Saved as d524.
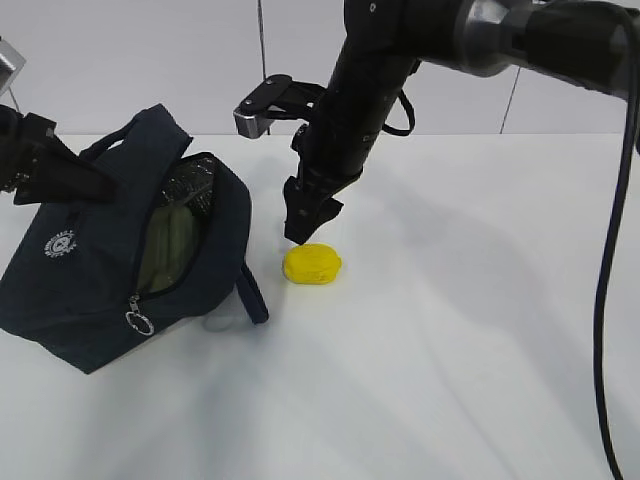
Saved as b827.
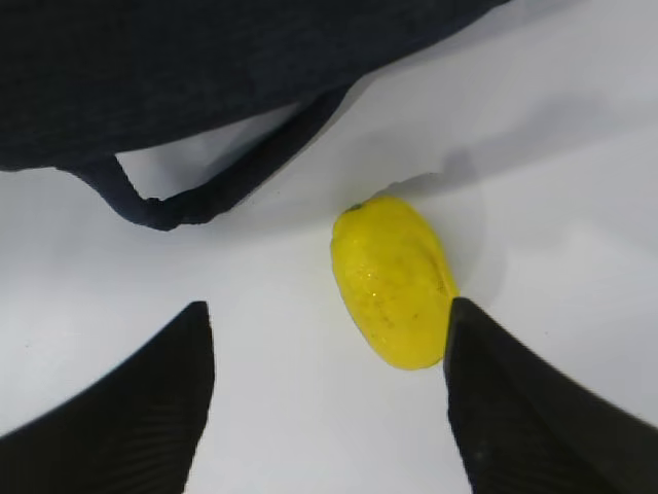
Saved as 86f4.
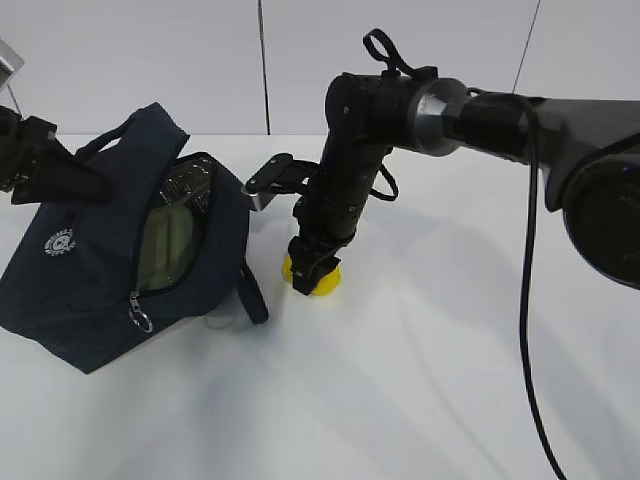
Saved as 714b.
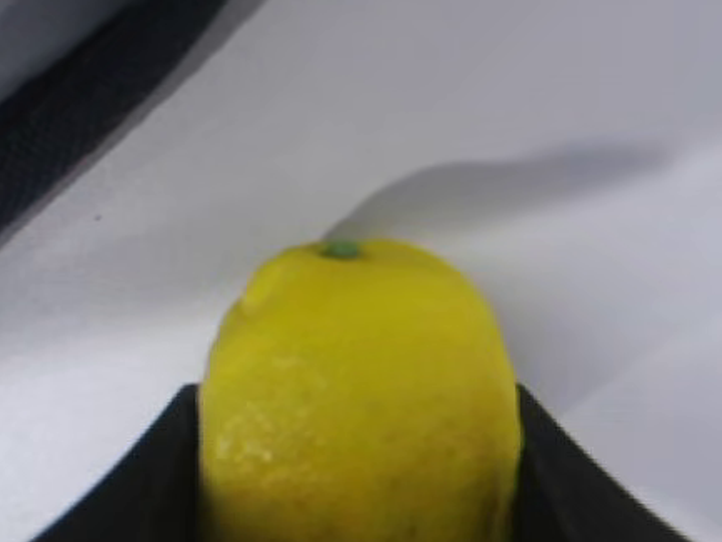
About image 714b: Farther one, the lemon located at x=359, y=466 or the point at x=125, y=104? the point at x=125, y=104
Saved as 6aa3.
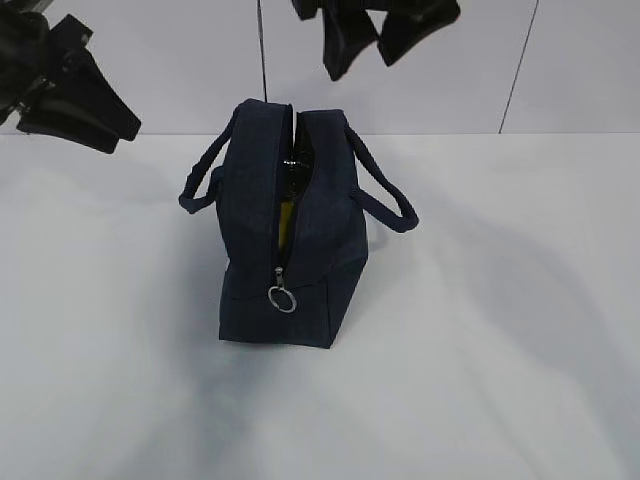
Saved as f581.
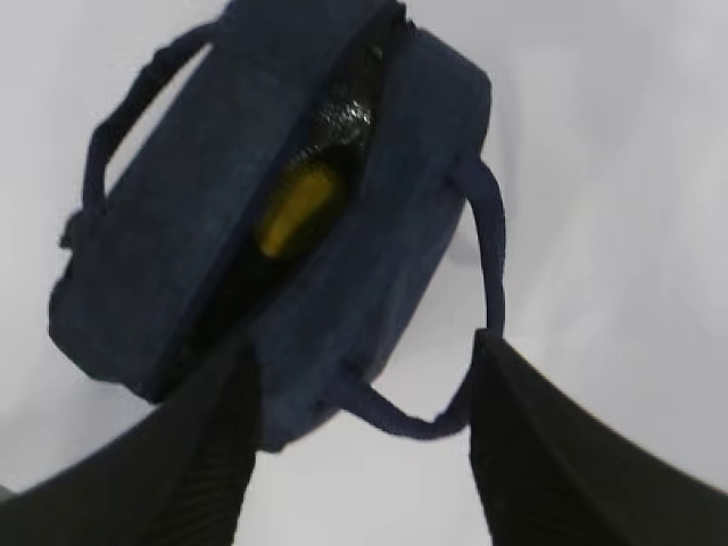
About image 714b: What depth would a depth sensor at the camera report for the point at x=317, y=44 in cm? approximately 13.4cm
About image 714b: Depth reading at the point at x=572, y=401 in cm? approximately 14.1cm
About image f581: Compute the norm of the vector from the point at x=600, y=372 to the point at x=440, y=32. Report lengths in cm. approximately 28.7cm
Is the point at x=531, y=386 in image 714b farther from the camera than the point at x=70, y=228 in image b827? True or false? false
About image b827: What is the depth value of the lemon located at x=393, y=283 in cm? approximately 19.0cm
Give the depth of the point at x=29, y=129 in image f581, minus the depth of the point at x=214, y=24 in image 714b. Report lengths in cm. 30.2cm
